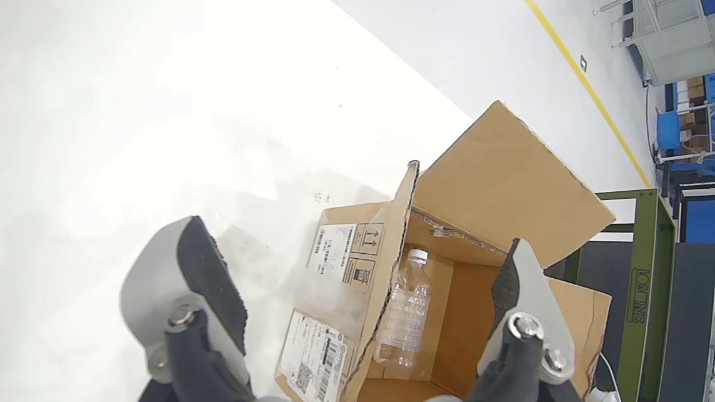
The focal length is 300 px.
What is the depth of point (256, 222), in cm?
37.3
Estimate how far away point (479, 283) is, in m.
0.516
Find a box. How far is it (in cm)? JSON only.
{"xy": [498, 186], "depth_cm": 30.0}
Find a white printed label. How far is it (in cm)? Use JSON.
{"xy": [314, 351], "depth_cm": 31.9}
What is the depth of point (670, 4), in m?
2.640
